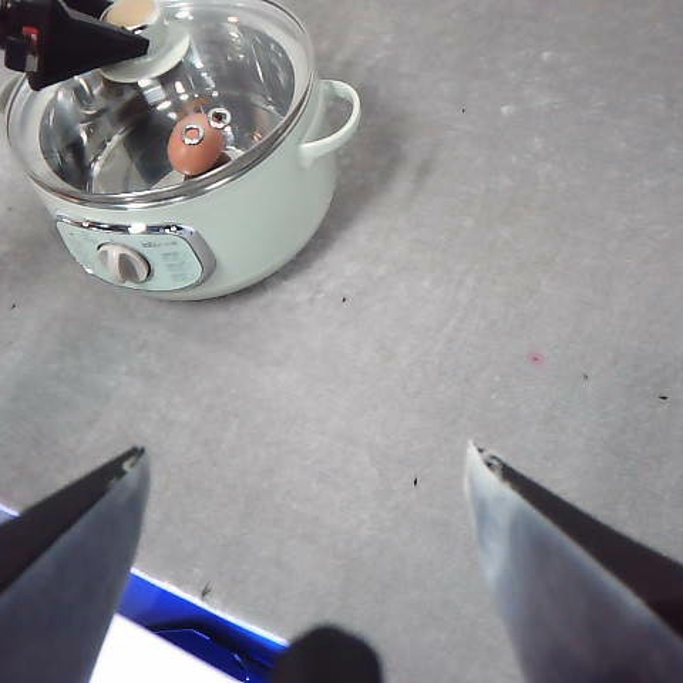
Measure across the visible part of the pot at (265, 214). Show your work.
Actual size: about 22.5 cm
Opposite edges: (55, 223), (326, 80)
Size in pixels = sqrt((326 - 55)^2 + (223 - 80)^2) = 306 px
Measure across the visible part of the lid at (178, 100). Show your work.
Actual size: about 23.0 cm
Opposite edges: (34, 180), (305, 31)
Size in pixels = sqrt((305 - 34)^2 + (180 - 31)^2) = 309 px
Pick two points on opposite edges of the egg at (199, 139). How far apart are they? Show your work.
Actual size: about 4.8 cm
Opposite edges: (172, 167), (214, 125)
Size in pixels = sqrt((214 - 172)^2 + (167 - 125)^2) = 59 px
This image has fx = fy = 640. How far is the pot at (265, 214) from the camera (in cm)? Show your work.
Distance = focal length * actual size / size in pixels = 640 * 22.5 / 306 = 47.1 cm
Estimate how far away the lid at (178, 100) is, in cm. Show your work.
Distance = focal length * actual size / size in pixels = 640 * 23.0 / 309 = 47.6 cm
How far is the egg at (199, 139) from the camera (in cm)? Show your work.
Distance = focal length * actual size / size in pixels = 640 * 4.8 / 59 = 52.1 cm
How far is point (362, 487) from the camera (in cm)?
45.2
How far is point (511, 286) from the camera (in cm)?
51.4
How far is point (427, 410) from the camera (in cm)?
47.4
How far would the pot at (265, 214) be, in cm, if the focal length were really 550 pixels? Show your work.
Distance = focal length * actual size / size in pixels = 550 * 22.5 / 306 = 40.4 cm
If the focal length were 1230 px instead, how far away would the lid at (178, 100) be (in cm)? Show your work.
Distance = focal length * actual size / size in pixels = 1230 * 23.0 / 309 = 91.6 cm
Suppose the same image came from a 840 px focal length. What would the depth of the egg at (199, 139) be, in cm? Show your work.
Distance = focal length * actual size / size in pixels = 840 * 4.8 / 59 = 68.3 cm
